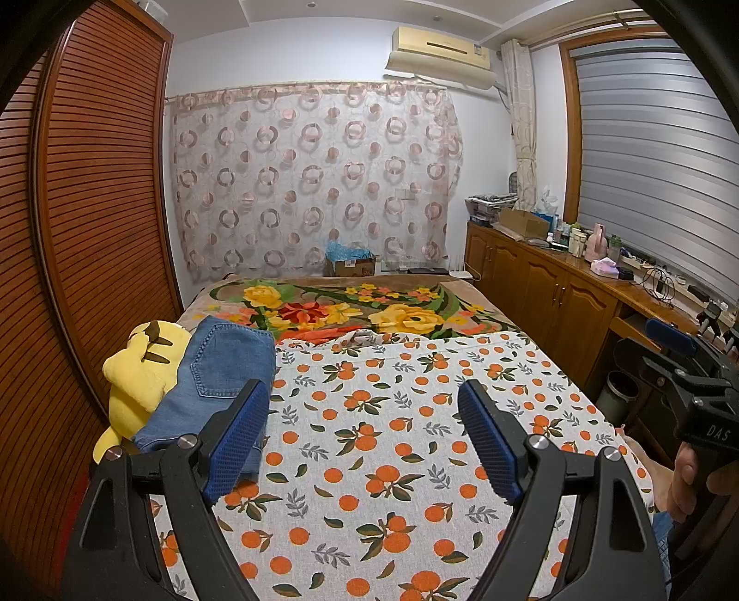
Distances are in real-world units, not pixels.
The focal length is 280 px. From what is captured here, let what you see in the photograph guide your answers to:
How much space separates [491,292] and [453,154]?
3.677 feet

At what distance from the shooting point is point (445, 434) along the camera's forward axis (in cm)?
33.8

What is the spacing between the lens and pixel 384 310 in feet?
4.117

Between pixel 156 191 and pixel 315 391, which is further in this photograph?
pixel 156 191

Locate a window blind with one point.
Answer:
(656, 162)

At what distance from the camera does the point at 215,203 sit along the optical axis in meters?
1.815

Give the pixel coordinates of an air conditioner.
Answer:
(438, 51)

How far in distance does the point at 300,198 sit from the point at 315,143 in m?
0.428

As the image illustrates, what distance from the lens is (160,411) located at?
0.279 meters

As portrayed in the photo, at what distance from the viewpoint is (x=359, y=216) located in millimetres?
2078

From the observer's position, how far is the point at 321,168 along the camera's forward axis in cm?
187.1

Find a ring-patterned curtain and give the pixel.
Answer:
(314, 180)

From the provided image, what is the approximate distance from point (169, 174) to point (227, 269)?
36.10 inches

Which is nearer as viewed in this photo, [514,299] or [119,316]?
[119,316]

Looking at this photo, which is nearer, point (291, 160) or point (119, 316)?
point (119, 316)

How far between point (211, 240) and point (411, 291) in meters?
1.546

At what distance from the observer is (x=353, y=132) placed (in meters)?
1.781

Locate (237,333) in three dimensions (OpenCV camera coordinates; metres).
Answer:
(-0.188, 0.032, 0.407)

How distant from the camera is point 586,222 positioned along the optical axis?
1.425 m

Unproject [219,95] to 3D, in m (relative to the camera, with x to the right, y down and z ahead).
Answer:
(-1.028, -1.556, 1.437)
